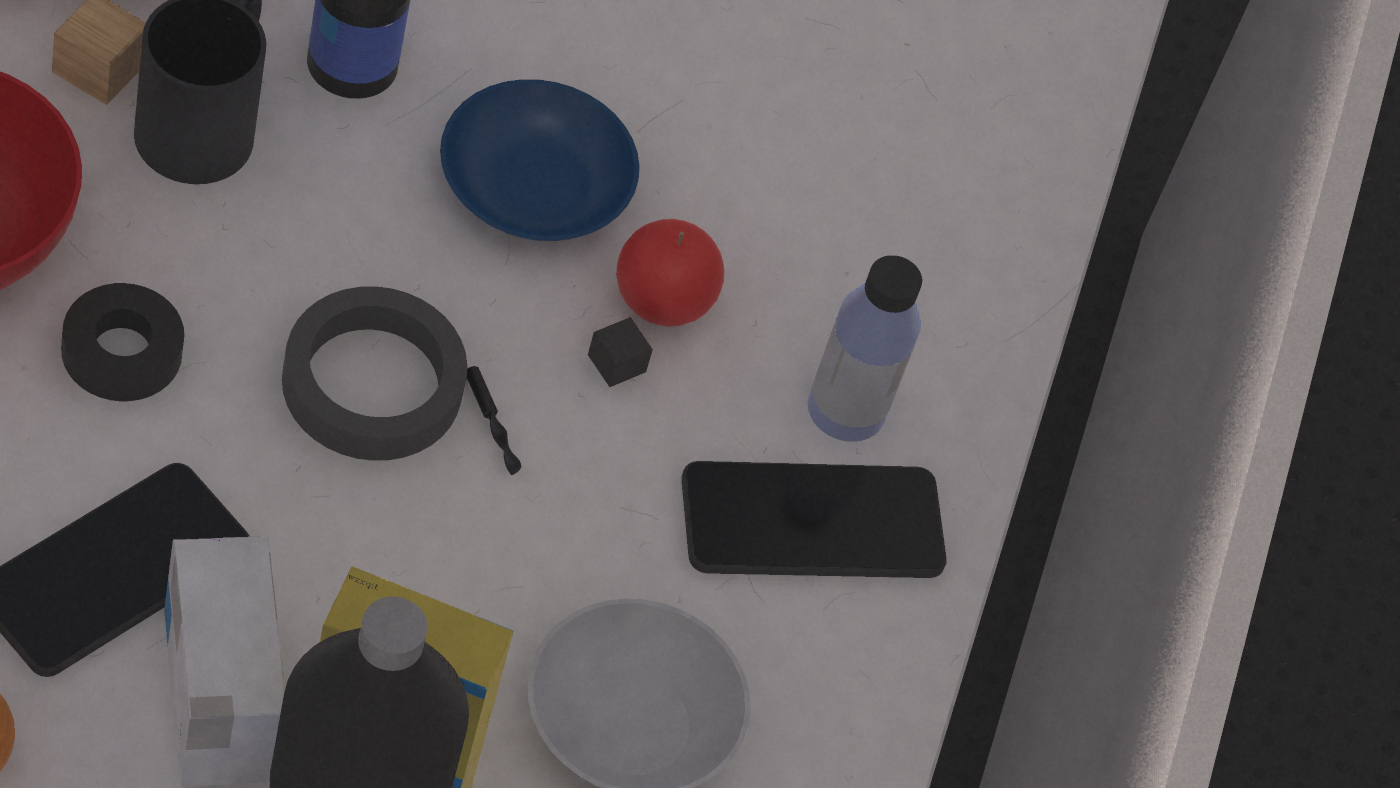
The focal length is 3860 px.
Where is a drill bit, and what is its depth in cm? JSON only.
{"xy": [491, 415], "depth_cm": 219.6}
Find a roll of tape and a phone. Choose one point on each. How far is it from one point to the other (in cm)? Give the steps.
Roll of tape: pixel (117, 369), depth ≈ 215.6 cm
Phone: pixel (812, 519), depth ≈ 219.5 cm
Gap across the image ≈ 39.8 cm
Depth gap = 219.5 − 215.6 = 3.9 cm
Distance = √(gap across the image² + depth gap²) = √(39.8² + 3.9²) = 40.0 cm
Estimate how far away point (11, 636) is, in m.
2.06
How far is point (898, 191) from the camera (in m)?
2.35
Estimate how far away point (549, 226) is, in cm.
228.1
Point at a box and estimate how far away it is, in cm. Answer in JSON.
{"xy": [223, 659], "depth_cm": 200.1}
